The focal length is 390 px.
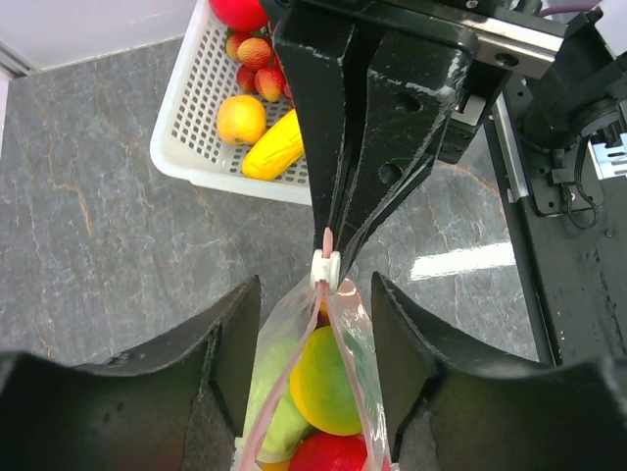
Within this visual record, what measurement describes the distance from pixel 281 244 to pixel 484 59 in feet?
1.283

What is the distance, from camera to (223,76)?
0.494 metres

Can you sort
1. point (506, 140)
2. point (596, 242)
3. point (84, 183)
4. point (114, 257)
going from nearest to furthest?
point (596, 242) < point (506, 140) < point (114, 257) < point (84, 183)

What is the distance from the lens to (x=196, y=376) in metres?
0.071

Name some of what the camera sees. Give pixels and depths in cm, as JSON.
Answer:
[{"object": "white slider", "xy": [326, 270], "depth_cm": 15.2}, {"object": "basket", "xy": [185, 147], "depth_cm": 45.0}]

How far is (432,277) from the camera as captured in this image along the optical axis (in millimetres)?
436

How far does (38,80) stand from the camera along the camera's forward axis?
0.616m

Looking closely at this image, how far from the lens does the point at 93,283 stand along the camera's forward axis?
512mm

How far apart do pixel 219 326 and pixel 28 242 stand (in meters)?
0.598

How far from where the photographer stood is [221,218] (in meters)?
0.499

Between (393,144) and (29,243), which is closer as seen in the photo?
(393,144)

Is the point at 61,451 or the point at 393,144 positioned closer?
the point at 61,451

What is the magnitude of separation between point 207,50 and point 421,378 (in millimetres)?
489

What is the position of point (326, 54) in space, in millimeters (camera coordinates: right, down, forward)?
(2, -46, 97)

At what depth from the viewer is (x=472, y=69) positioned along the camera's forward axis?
132 mm

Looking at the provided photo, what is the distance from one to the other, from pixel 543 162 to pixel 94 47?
0.700 m

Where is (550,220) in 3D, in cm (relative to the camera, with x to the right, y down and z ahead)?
(25.8, -1.8, 42.5)

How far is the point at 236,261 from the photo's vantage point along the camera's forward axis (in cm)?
48.2
